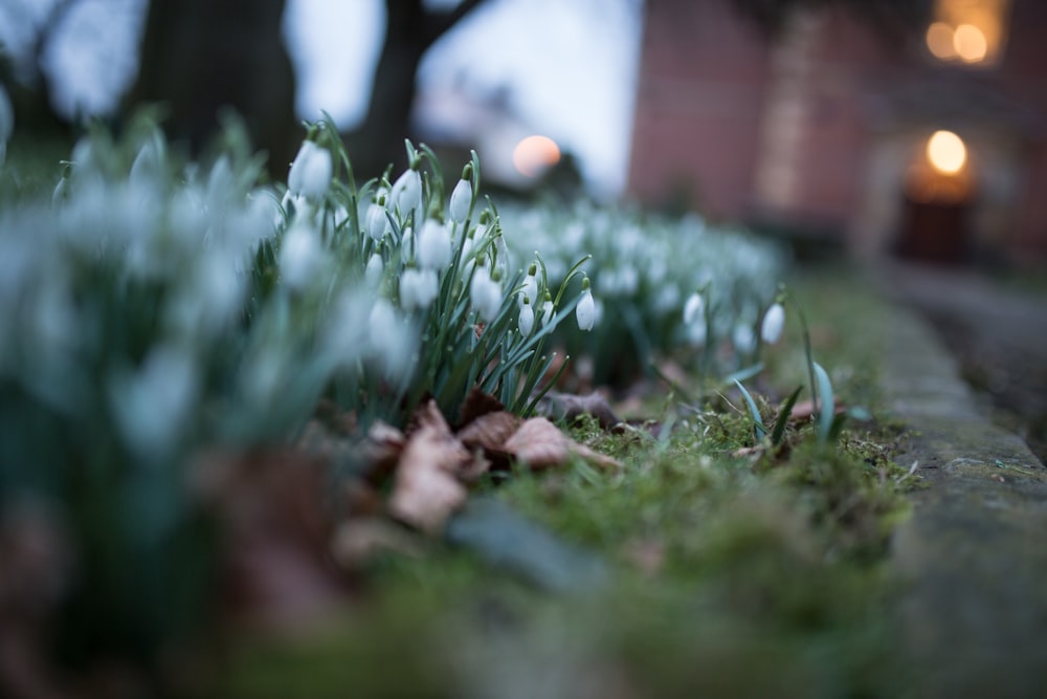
estimated depth of the curled fallen leaf at (429,474): 64.6 cm
farthest of point (765,552) and the dry brown leaf at (550,446): the dry brown leaf at (550,446)
distance from camera to point (817,463): 70.6 cm
the curled fallen leaf at (429,474) distance from point (188,544): 16.3 cm
camera depth of point (188,544): 50.6 cm
point (130,579) depth (from camera): 50.3 cm
